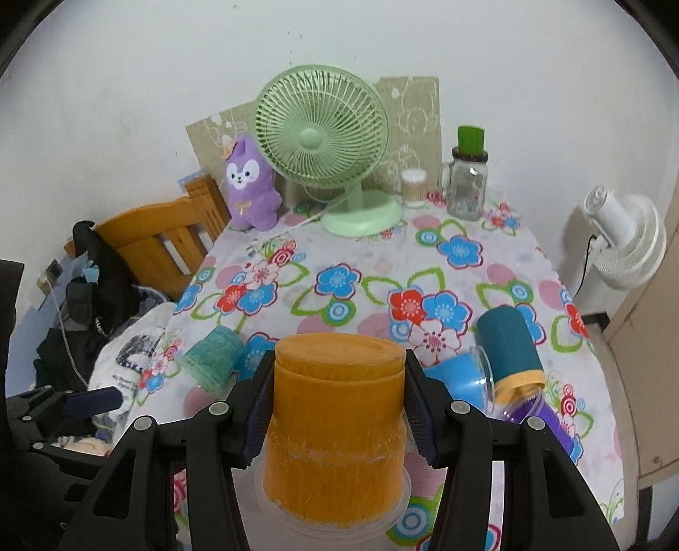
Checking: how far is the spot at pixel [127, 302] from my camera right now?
About 0.774 m
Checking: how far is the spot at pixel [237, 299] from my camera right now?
About 0.443 m
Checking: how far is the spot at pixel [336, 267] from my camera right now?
About 0.454 m
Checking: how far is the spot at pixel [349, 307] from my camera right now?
About 0.385 m
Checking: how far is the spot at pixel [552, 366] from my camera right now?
About 0.247 m
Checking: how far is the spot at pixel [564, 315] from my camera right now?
About 0.294 m
